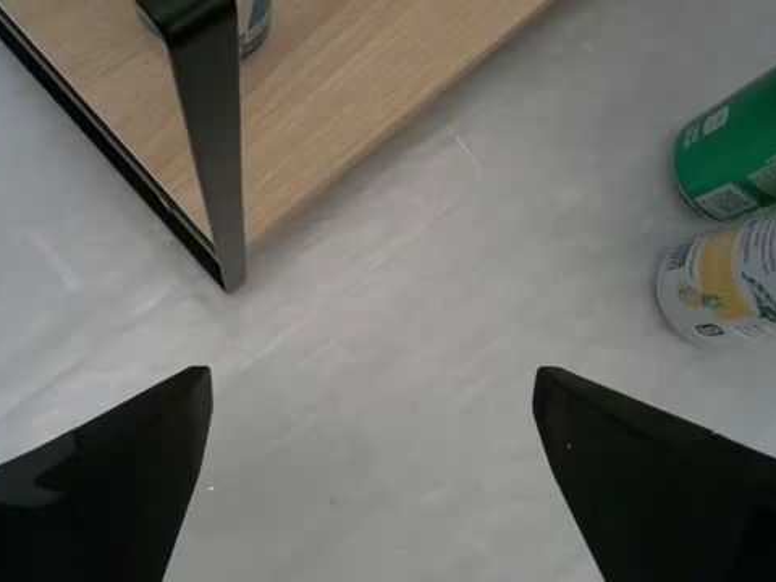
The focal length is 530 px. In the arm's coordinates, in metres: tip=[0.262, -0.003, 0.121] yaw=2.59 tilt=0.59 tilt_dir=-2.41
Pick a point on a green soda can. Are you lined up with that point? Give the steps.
Green soda can: pixel (754, 160)
Where the gripper would land: (291, 399)
Offset right in the picture ≈ 0.204 m
Offset up in the picture ≈ 0.105 m
Picture right, in the arm's axes = (cos(yaw), sin(yaw)) = (cos(2.59), sin(2.59)) = (-0.852, 0.524)
Picture up, in the arm's axes = (-sin(yaw), cos(yaw)) = (-0.524, -0.852)
Move = offset right · picture right + offset up · picture up = 0.204 · (-0.852, 0.524) + 0.105 · (-0.524, -0.852) = (-0.229, 0.017) m
Target = tip + move = (0.262, -0.003) + (-0.229, 0.017) = (0.033, 0.014) m
Length of the move = √((-0.229)² + 0.017²) = 0.230 m
Lined up (within 0.02 m)? 0.230 ≥ 0.02, so no
